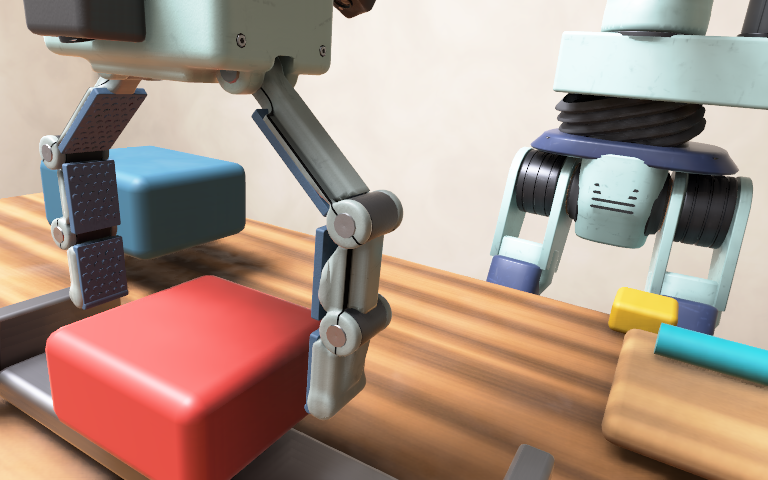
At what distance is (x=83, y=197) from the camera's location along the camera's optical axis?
0.246 m

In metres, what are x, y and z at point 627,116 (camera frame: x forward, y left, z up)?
(0.731, -0.347, 0.176)

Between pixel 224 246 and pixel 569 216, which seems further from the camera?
pixel 569 216

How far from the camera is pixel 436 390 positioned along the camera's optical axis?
1.103 feet

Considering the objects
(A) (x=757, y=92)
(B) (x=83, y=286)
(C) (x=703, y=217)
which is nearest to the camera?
(B) (x=83, y=286)

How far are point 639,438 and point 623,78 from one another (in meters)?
0.543

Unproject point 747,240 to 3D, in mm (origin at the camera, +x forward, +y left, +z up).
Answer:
(1742, -1234, -2)

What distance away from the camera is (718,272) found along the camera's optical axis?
0.749 meters

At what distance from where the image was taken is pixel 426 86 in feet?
7.164

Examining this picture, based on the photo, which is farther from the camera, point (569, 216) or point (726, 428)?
point (569, 216)

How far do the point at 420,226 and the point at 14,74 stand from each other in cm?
243.1

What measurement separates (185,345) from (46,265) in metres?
0.363

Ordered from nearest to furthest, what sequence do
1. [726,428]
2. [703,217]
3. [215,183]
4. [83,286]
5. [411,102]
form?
[83,286]
[726,428]
[215,183]
[703,217]
[411,102]

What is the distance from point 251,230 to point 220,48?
0.490 metres

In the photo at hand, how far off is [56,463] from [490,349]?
0.282m

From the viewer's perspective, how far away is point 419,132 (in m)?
2.248

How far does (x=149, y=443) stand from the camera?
0.182m

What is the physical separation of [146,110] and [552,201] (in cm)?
292.2

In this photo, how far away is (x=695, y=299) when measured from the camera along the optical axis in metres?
0.742

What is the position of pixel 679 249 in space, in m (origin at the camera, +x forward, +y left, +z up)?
(1.850, -1.065, -0.034)

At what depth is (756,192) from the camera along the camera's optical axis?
169.9 centimetres

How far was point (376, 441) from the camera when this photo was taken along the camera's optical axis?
11.22 inches

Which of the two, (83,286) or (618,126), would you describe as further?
(618,126)
